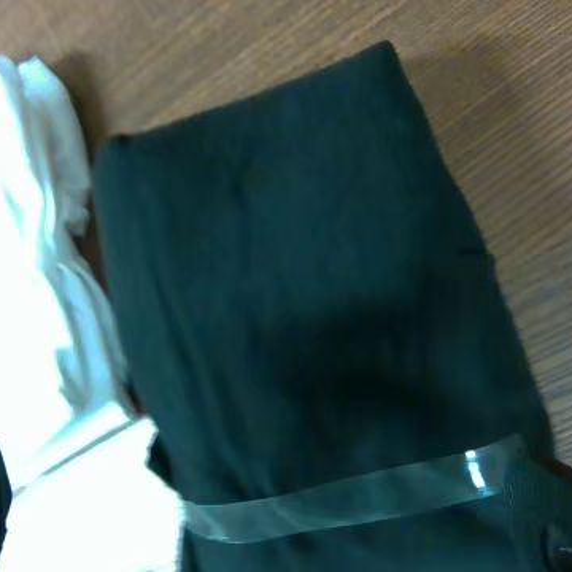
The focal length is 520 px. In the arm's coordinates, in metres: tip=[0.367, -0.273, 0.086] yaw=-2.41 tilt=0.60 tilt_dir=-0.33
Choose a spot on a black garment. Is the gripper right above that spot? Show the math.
Black garment: pixel (328, 364)
Going straight down, the gripper lands at: (315, 433)
Error right in the image ≈ 0.004 m
Error up in the image ≈ 0.018 m
Image right, in the arm's axes = (cos(yaw), sin(yaw)) = (cos(-2.41), sin(-2.41)) = (-0.744, -0.668)
Image up, in the arm's axes = (-sin(yaw), cos(yaw)) = (0.668, -0.744)
Move = error right × image right + error up × image up = 0.004 × (-0.744, -0.668) + 0.018 × (0.668, -0.744) = (0.009, -0.016) m
Target = tip + move = (0.367, -0.273) + (0.009, -0.016) = (0.376, -0.289) m
Distance to move = √(0.009² + (-0.016)²) = 0.018 m
Lined up (within 0.02 m)? 0.018 < 0.02, so yes
